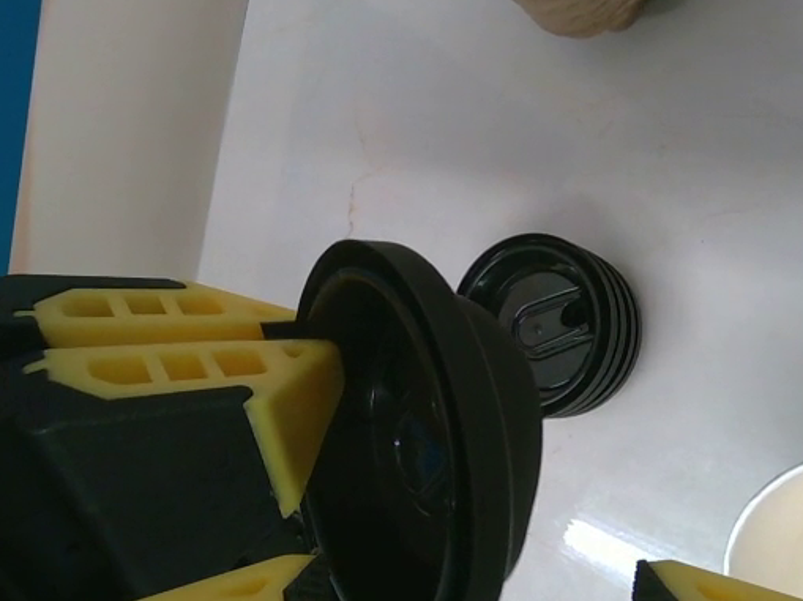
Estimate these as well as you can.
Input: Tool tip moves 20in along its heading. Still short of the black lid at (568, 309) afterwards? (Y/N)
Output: N
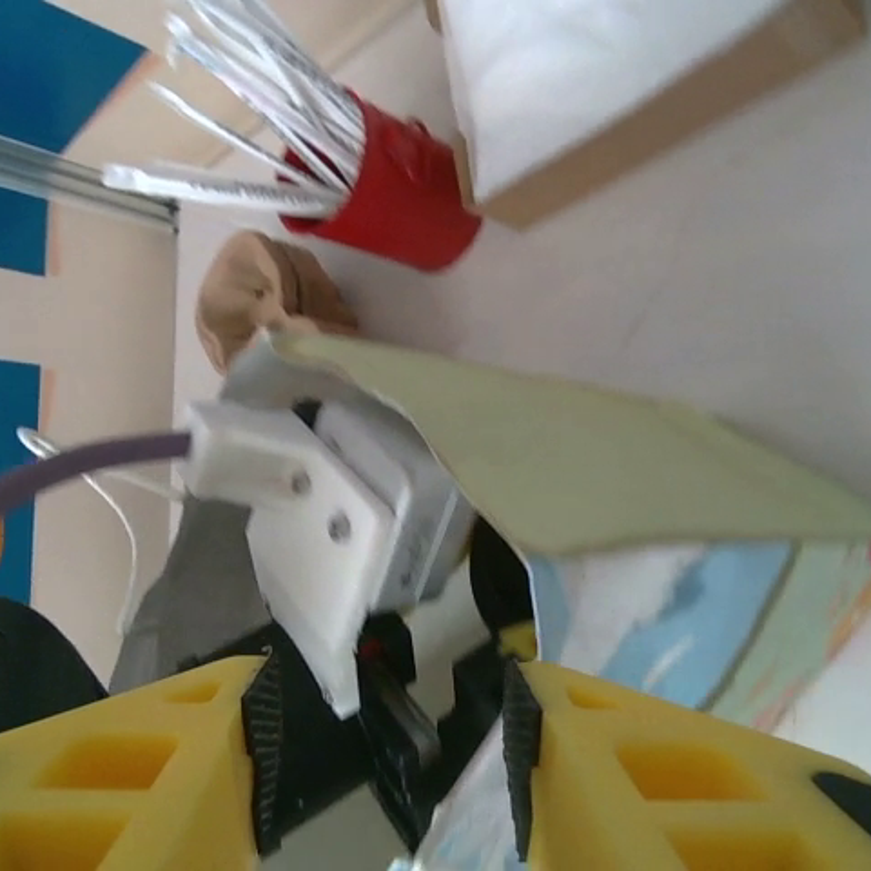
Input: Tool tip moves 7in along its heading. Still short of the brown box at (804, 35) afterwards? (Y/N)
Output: Y
